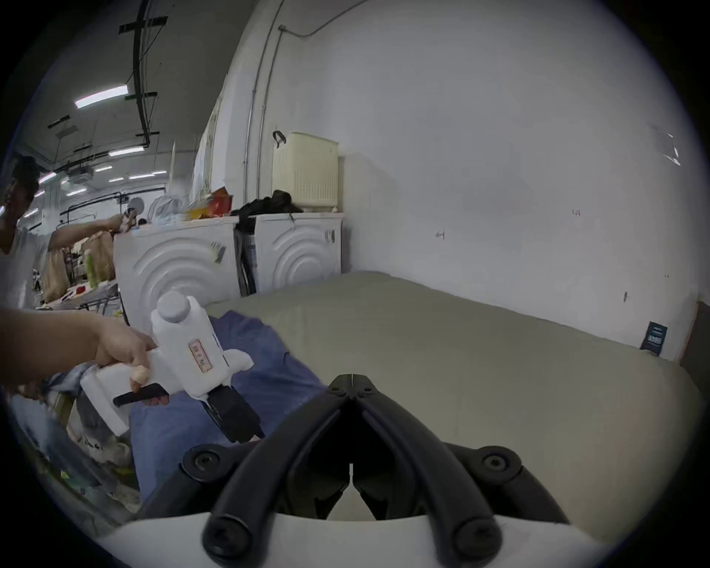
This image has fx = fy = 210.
point (x=194, y=148) observed depth: 2261 millimetres
depth at point (x=497, y=398): 311 millimetres
camera depth of point (x=334, y=123): 1264 millimetres
point (x=521, y=273) camera distance: 721 millimetres
measured depth of point (x=519, y=391): 312 millimetres
true distance point (x=521, y=273) to point (x=519, y=391): 617 millimetres
range to point (x=286, y=368): 408 millimetres
